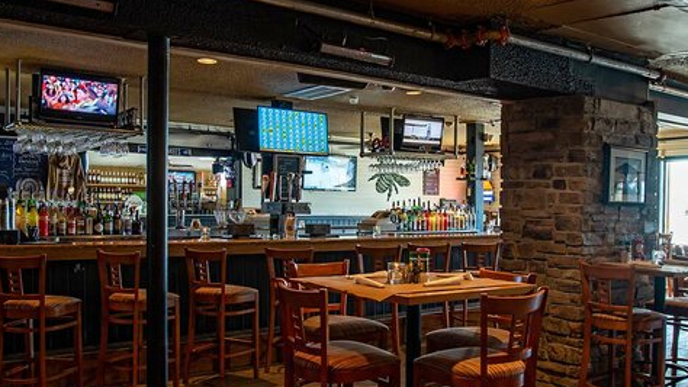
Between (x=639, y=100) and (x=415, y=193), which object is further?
(x=415, y=193)

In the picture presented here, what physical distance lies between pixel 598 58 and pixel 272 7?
2674 mm

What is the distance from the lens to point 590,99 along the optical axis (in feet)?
17.8

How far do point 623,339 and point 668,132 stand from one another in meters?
8.66

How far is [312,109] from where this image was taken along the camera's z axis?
10.1 metres

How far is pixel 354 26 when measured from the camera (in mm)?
4612

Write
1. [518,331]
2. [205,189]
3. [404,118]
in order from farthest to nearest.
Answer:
[205,189], [404,118], [518,331]

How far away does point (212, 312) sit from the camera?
18.7 ft

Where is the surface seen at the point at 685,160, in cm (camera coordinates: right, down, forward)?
(642, -62, 1273)

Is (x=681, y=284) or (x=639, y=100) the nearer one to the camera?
(x=639, y=100)

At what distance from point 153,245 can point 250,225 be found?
3330 mm

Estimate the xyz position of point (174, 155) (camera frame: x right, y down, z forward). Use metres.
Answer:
(-3.06, -0.67, 12.75)

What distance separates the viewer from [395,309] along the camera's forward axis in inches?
199

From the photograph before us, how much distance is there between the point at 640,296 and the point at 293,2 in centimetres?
366

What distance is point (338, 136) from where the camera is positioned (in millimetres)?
13704

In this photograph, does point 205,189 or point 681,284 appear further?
point 205,189

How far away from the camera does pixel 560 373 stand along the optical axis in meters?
5.26

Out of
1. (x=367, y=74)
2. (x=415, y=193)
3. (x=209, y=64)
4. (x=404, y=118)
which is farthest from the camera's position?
(x=415, y=193)

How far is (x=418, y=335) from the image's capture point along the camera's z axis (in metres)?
3.55

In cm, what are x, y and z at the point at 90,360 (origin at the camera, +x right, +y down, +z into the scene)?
(-199, 132, 550)

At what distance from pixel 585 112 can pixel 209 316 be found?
3.63 m

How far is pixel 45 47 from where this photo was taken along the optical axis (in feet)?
20.8

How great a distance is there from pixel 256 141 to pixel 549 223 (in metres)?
3.65
